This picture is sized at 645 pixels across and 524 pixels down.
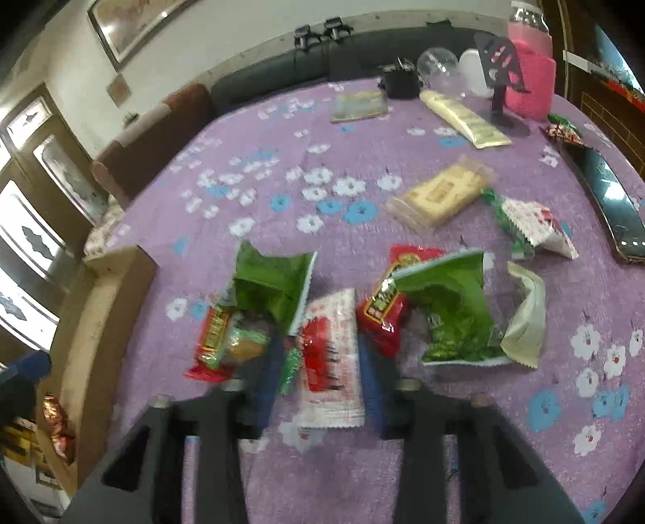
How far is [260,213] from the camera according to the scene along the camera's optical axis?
0.22 meters

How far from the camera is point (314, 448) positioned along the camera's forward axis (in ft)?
0.33

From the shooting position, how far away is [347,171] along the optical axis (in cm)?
21.4

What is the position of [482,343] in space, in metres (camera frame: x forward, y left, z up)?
(0.089, -0.071, -0.031)

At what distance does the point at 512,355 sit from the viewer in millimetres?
88

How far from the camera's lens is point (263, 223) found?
20.6 centimetres

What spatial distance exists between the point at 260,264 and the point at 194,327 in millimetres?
80

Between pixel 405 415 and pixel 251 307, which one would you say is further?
pixel 251 307

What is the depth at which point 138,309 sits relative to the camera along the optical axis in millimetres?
198

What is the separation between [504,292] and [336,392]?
0.11m

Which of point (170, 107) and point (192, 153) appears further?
point (170, 107)

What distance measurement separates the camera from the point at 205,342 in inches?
5.31

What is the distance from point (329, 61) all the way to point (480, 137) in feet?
3.85

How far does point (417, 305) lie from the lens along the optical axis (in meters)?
0.13

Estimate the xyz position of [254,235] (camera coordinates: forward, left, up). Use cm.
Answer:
(20.2, 5.6, 3.2)

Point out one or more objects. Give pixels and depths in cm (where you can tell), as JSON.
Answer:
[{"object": "pale yellow wrapped biscuit bar", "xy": [439, 195], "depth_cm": 15.3}, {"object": "pink knitted bottle sleeve", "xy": [528, 76]}]

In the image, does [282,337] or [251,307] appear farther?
[251,307]

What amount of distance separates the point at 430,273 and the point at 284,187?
17.1 cm
